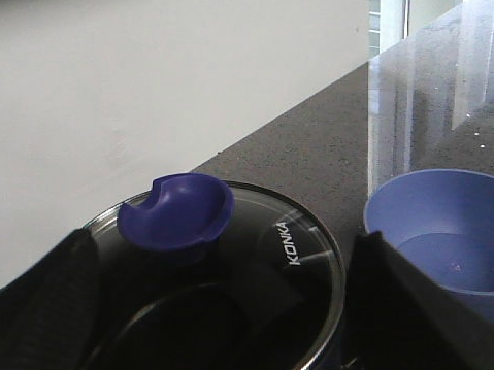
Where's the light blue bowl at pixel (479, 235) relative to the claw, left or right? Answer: In the photo, the light blue bowl at pixel (479, 235) is found to the right of the gripper.
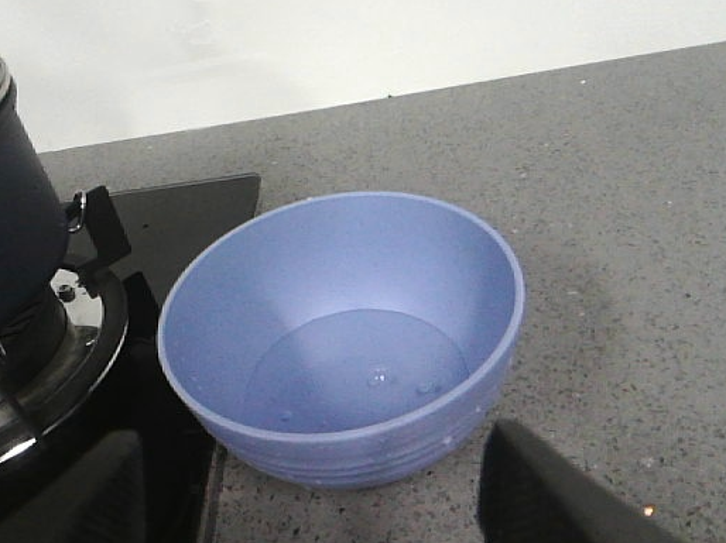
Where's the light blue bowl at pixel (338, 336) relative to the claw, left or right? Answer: In the photo, the light blue bowl at pixel (338, 336) is found to the right of the gripper.
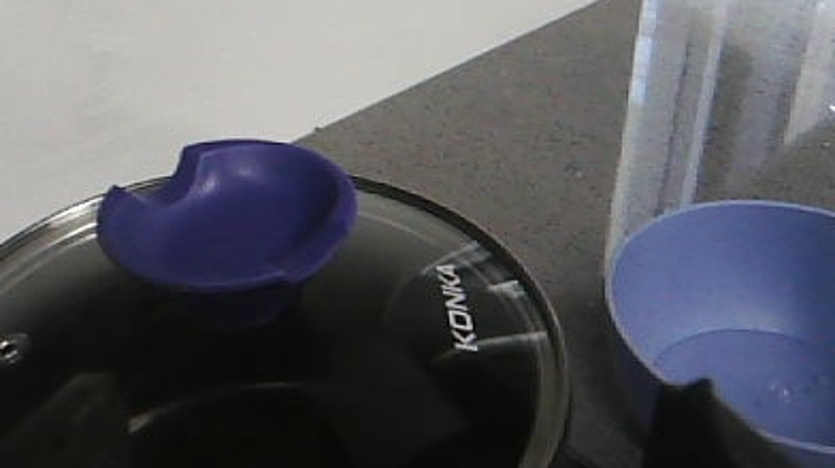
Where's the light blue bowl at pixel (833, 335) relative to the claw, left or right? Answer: In the photo, the light blue bowl at pixel (833, 335) is found to the right of the gripper.
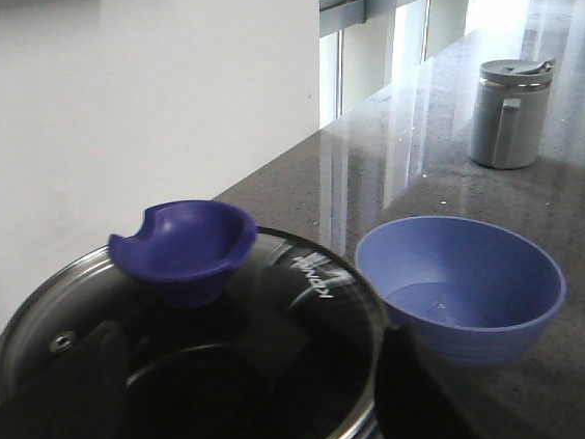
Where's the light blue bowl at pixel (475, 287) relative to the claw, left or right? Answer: In the photo, the light blue bowl at pixel (475, 287) is found to the right of the gripper.
